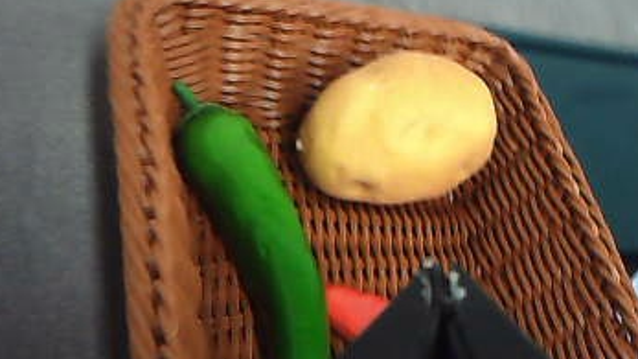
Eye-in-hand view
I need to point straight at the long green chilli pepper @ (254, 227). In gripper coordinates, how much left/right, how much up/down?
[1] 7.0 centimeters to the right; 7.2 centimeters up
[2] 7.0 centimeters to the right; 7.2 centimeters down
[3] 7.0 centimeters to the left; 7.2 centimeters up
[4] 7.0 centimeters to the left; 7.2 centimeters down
4
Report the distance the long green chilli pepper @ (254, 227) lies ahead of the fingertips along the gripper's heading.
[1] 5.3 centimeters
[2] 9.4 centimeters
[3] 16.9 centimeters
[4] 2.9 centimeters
3
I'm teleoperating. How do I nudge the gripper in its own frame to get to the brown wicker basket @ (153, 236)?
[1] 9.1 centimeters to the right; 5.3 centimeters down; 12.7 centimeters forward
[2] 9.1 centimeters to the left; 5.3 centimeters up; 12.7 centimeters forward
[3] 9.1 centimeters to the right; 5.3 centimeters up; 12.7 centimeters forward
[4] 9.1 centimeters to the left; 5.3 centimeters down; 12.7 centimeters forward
4
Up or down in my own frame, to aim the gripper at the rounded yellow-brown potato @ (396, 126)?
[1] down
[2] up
1
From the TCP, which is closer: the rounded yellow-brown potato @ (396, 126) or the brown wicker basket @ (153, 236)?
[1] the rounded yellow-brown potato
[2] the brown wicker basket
2
